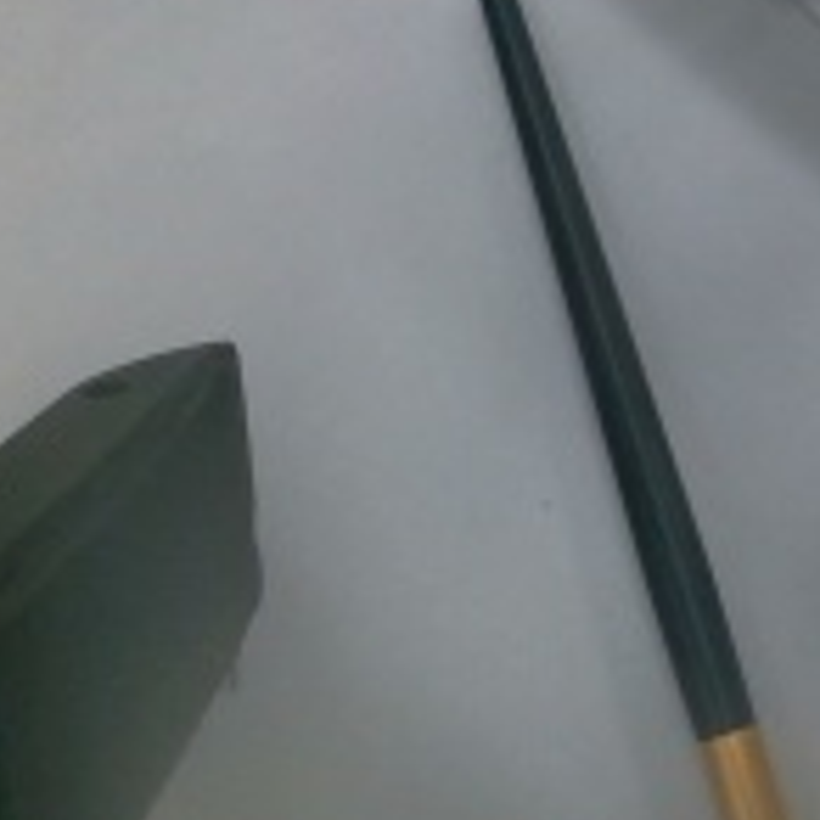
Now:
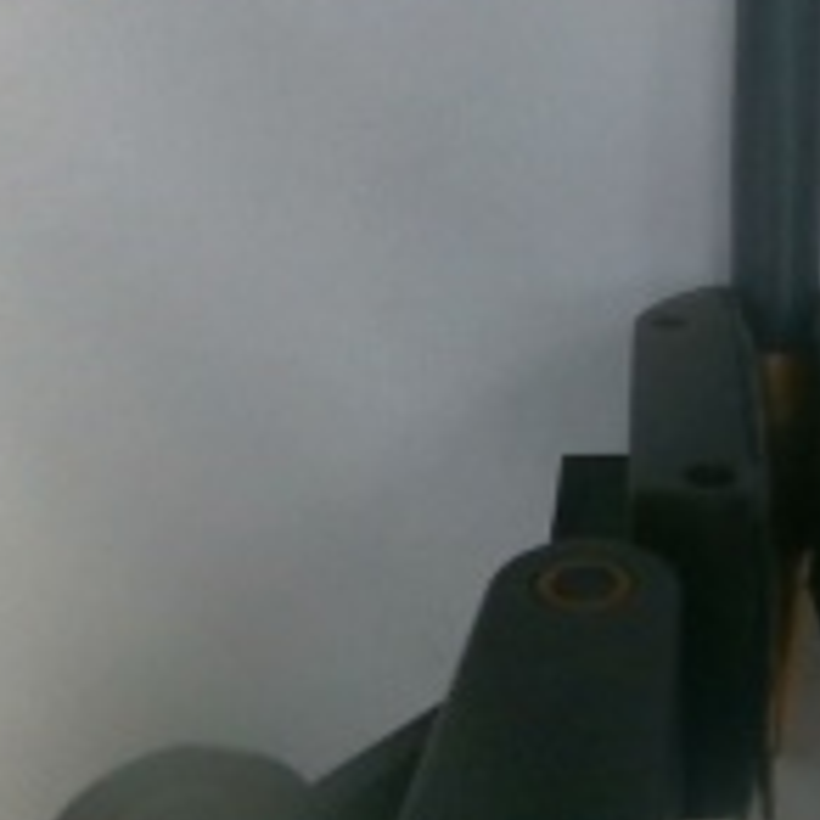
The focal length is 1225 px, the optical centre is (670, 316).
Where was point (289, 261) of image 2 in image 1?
[286, 733]
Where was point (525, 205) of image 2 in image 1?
[455, 672]
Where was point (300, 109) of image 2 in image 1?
[294, 621]
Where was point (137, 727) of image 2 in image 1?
out of view
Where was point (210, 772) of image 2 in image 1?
on the gripper
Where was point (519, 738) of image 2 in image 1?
on the gripper
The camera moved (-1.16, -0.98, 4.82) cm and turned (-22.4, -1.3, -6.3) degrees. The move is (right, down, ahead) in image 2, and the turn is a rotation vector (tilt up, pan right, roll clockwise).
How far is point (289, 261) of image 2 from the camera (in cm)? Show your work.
In image 1: (286, 733)
Lens distortion: small
Without the rotation = (286, 733) rotated by (22.4, 1.3, 6.3) degrees = (318, 198)
Disparity in y = 198 - 261 = -63 px
Pixels from centre = 198 - 316 = -118 px
Depth = (focal length × move down - pixels from centre × move ahead) / disparity = (1225 × (-0.98) - (-118) × 4.82) / (-63) = (-1200.5 - (-568.76)) / (-63) = -631.74 / (-63) = 10.0 cm
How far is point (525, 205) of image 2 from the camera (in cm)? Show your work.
In image 1: (455, 672)
Lens distortion: small
Without the rotation = (455, 672) rotated by (22.4, 1.3, 6.3) degrees = (480, 160)
Disparity in x = 480 - 525 = -45 px
Pixels from centre = 480 - 670 = -190 px
Depth = (focal length × move right - pixels from centre × move ahead) / disparity = (1225 × (-1.16) - (-190) × 4.82) / (-45) = (-1421 - (-915.8)) / (-45) = -505.2 / (-45) = 11.2 cm
